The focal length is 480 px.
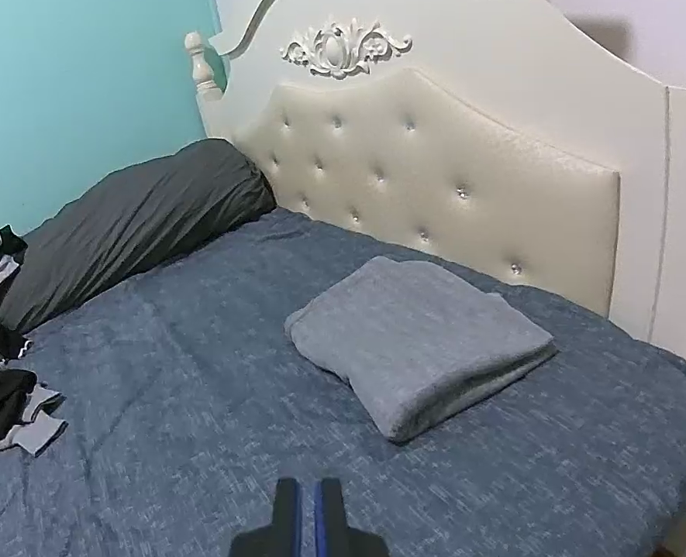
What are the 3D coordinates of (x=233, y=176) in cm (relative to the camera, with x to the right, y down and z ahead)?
(-26.9, -26.6, 117.7)

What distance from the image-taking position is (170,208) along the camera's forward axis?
1103 mm

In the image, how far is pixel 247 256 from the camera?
1.060m

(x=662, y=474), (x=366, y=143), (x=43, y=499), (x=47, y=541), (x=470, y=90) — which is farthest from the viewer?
(x=366, y=143)

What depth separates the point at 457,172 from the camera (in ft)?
2.341

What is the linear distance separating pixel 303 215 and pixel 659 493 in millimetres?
960

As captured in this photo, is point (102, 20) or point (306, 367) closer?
point (306, 367)

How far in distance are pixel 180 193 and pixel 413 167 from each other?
60.6 centimetres

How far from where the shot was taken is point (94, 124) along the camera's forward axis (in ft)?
4.133

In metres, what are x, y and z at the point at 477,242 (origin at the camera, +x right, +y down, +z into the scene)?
(0.211, -0.062, 0.734)

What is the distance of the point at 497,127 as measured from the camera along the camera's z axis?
2.053ft

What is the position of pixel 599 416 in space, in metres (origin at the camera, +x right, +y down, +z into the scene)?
(0.275, 0.131, 0.440)

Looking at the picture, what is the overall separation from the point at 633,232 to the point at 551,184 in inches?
4.89

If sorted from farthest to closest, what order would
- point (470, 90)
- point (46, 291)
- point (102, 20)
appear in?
point (102, 20) > point (46, 291) > point (470, 90)

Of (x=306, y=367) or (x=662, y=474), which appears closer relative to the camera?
(x=662, y=474)

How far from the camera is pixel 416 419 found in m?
0.479

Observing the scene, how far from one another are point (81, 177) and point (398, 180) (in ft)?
3.247

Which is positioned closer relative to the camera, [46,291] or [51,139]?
[46,291]

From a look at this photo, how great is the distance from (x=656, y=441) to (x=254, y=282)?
756 mm

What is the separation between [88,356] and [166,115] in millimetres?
880

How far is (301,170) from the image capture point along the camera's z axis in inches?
42.63

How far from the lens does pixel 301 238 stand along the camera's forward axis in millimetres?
1052

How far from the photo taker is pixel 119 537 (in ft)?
1.423
